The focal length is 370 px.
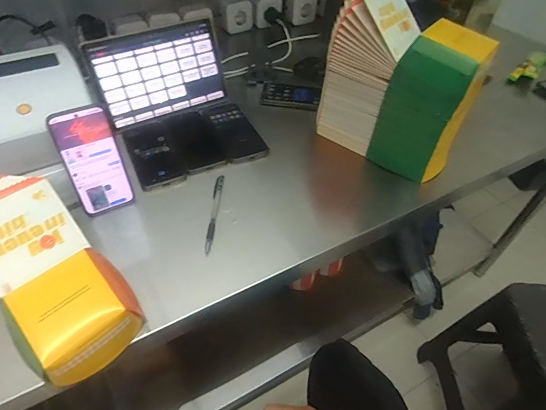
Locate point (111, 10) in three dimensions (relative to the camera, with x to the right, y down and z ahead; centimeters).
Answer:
(-41.3, -49.5, 90.3)

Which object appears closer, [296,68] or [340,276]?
[296,68]

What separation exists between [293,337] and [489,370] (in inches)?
23.97

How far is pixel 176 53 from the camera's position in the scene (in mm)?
704

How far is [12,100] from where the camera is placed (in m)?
0.488

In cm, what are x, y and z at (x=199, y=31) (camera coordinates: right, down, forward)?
(-14.6, -34.4, 71.0)

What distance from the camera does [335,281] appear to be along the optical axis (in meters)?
1.245

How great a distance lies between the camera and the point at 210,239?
1.761 feet

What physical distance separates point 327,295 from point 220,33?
2.886ft

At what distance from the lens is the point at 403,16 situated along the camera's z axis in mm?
576

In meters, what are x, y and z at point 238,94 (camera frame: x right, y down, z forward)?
(-0.080, -0.252, 0.821)

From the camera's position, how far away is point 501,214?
5.969ft

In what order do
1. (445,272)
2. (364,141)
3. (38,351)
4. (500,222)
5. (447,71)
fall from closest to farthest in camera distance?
(38,351), (447,71), (364,141), (445,272), (500,222)

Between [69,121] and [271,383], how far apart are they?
0.876 meters

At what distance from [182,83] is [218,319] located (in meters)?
0.700

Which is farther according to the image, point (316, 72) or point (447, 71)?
point (316, 72)

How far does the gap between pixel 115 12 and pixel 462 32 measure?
0.806 metres

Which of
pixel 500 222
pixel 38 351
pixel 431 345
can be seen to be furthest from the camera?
pixel 500 222

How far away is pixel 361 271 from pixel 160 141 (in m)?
0.845

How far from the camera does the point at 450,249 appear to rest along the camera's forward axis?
57.77 inches

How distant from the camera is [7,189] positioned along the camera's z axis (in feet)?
1.381

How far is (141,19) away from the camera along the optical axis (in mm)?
881

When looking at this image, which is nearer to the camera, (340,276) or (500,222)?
(340,276)
